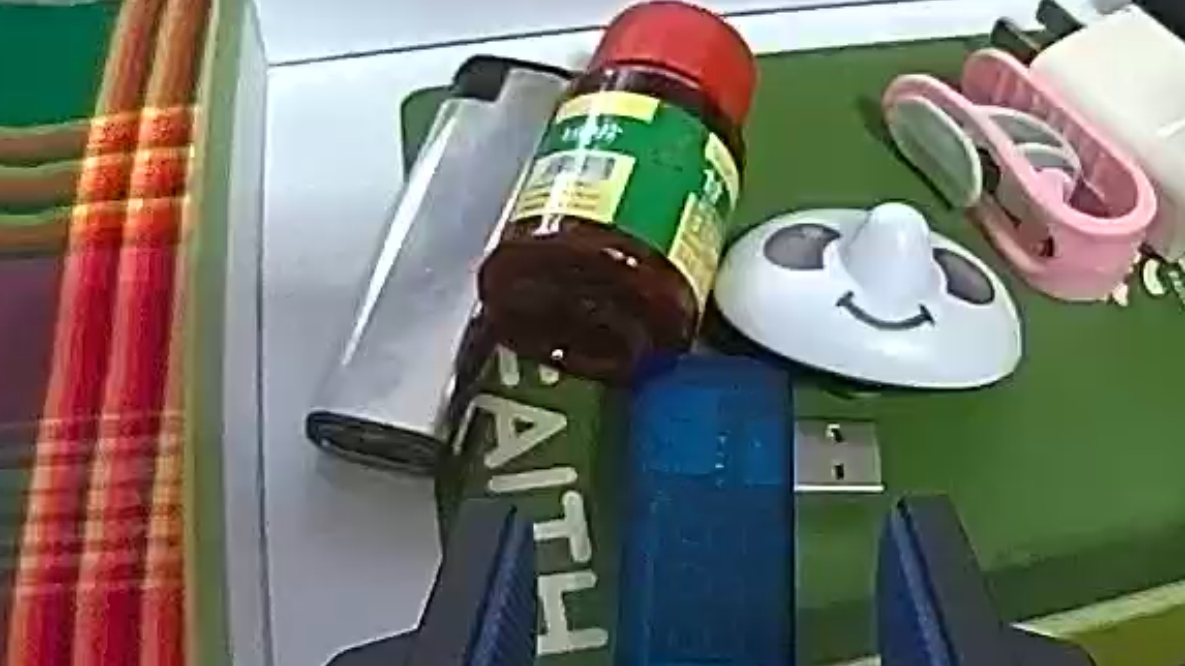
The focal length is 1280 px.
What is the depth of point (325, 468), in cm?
17.4
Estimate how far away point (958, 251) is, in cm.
18.8
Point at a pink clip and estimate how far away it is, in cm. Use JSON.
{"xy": [1072, 232], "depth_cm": 19.2}
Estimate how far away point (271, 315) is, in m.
0.191
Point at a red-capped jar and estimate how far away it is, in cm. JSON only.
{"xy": [600, 269], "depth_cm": 16.8}
